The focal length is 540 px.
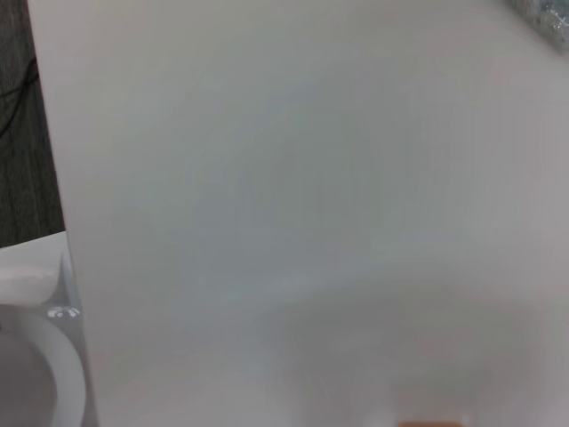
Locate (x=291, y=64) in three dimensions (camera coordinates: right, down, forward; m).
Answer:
(0.000, -0.061, 0.218)

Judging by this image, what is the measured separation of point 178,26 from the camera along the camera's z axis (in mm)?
225

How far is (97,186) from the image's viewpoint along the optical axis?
8.54 inches

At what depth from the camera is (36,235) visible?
1056 millimetres

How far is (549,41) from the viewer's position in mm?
208

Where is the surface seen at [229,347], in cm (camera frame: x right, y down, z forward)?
(-2.3, 4.9, 20.0)

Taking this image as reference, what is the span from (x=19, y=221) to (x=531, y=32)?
106.6 centimetres

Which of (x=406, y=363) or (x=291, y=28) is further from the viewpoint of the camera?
(x=291, y=28)

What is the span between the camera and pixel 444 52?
0.695 feet

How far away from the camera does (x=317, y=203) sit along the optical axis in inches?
8.12

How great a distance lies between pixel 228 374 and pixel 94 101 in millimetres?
123

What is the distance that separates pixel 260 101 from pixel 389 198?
6.4cm

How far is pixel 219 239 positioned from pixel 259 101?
58 mm

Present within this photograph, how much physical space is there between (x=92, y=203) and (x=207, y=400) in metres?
0.089

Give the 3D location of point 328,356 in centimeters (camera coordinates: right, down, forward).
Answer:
(1.4, 5.1, 19.6)

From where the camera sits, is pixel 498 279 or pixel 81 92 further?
pixel 81 92

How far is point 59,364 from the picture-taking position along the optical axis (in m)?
0.605

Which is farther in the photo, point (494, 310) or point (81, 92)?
point (81, 92)

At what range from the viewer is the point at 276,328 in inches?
7.84

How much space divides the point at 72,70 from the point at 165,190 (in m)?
0.067

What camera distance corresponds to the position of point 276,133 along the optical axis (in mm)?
213
